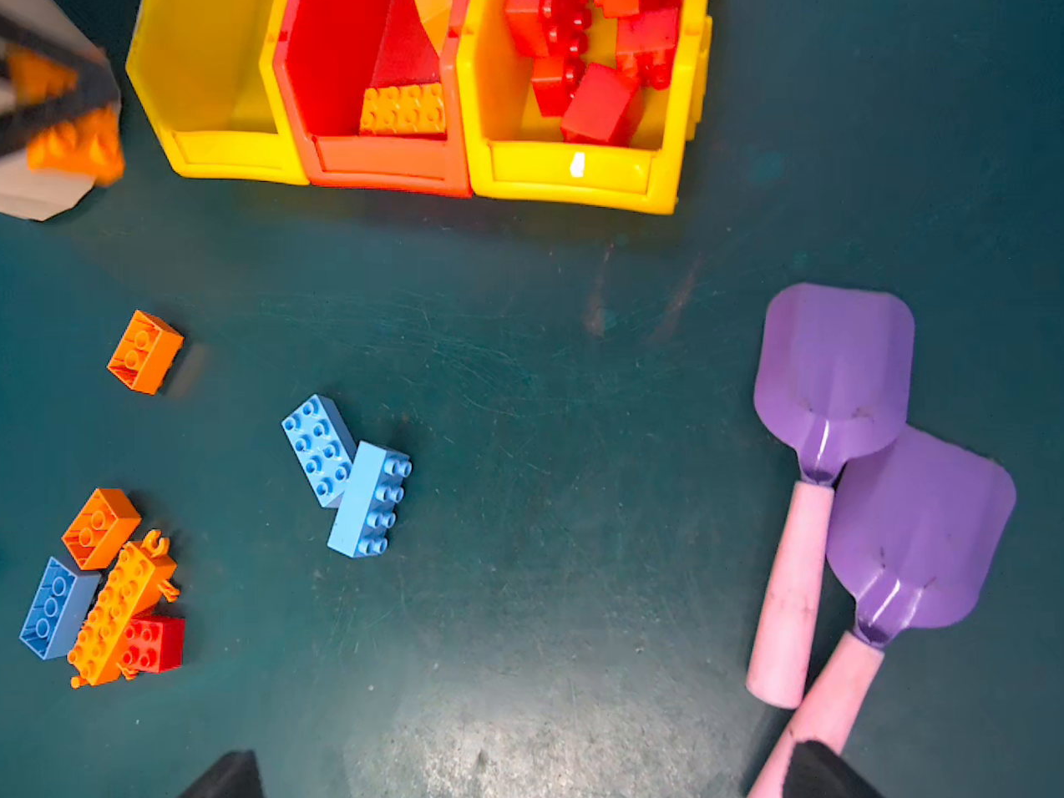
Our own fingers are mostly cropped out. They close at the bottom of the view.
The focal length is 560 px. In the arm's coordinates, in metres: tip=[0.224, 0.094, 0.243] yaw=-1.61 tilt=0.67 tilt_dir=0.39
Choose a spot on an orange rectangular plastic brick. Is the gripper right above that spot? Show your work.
Orange rectangular plastic brick: at (105, 523)
Going straight down, the gripper lands at: (625, 612)
Gap right in the picture ≈ -0.370 m
Gap up in the picture ≈ 0.051 m
Picture right, in the arm's axes = (cos(yaw), sin(yaw)) = (cos(-1.61), sin(-1.61)) = (-0.039, -0.999)
Picture up, in the arm's axes = (-sin(yaw), cos(yaw)) = (0.999, -0.039)
Move = gap right × picture right + gap up × picture up = -0.370 × (-0.039, -0.999) + 0.051 × (0.999, -0.039) = (0.065, 0.368) m
New position = tip + move = (0.224, 0.094) + (0.065, 0.368) = (0.289, 0.462) m
Distance to move = √(0.065² + 0.368²) = 0.374 m
Lined up (within 0.02 m)? 0.374 ≥ 0.02, so no
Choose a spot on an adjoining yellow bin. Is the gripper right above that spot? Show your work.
Adjoining yellow bin: at (524, 161)
Going straight down, the gripper lands at: (625, 612)
Gap right in the picture ≈ -0.044 m
Gap up in the picture ≈ 0.235 m
Picture right, in the arm's axes = (cos(yaw), sin(yaw)) = (cos(-1.61), sin(-1.61)) = (-0.039, -0.999)
Picture up, in the arm's axes = (-sin(yaw), cos(yaw)) = (0.999, -0.039)
Move = gap right × picture right + gap up × picture up = -0.044 × (-0.039, -0.999) + 0.235 × (0.999, -0.039) = (0.236, 0.035) m
New position = tip + move = (0.224, 0.094) + (0.236, 0.035) = (0.460, 0.129) m
Distance to move = √(0.236² + 0.035²) = 0.239 m
Lined up (within 0.02 m)? 0.239 ≥ 0.02, so no
